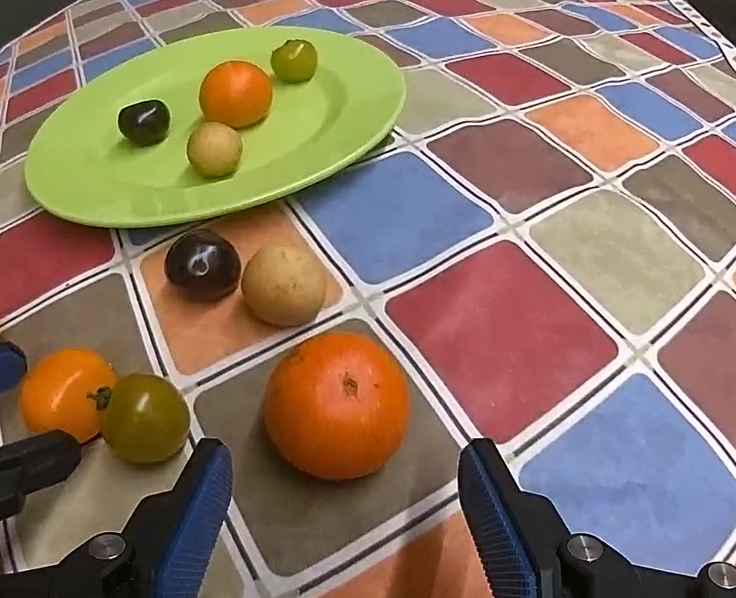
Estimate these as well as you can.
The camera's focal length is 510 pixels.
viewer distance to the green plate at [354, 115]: 24.8 centimetres.
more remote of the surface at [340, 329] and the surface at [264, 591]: The surface at [340, 329].
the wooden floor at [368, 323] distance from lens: Wooden floor not found.
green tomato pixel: [144, 418]
